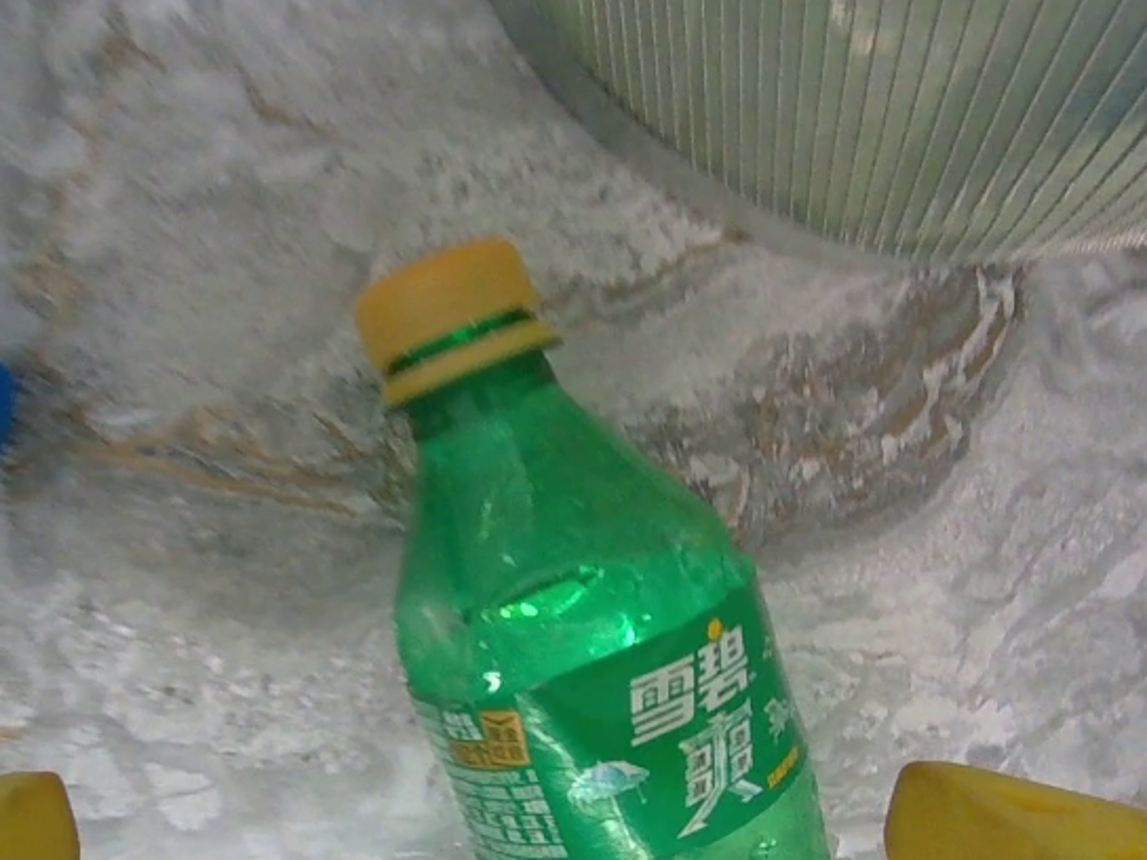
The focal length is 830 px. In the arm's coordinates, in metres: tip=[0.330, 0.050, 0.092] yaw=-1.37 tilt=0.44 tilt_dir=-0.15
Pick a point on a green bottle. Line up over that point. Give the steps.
Green bottle: pixel (587, 646)
Going straight down, the gripper lands at: (452, 734)
Gap right in the picture ≈ 0.018 m
Gap up in the picture ≈ 0.014 m
Picture right, in the arm's axes = (cos(yaw), sin(yaw)) = (cos(-1.37), sin(-1.37)) = (0.199, -0.980)
Picture up, in the arm's axes = (-sin(yaw), cos(yaw)) = (0.980, 0.199)
Move = gap right · picture right + gap up · picture up = 0.018 · (0.199, -0.980) + 0.014 · (0.980, 0.199) = (0.017, -0.015) m
New position = tip + move = (0.330, 0.050) + (0.017, -0.015) = (0.347, 0.035) m
Length of the move = √(0.017² + (-0.015)²) = 0.023 m
Lined up already (within 0.02 m)? 0.023 ≥ 0.02, so no
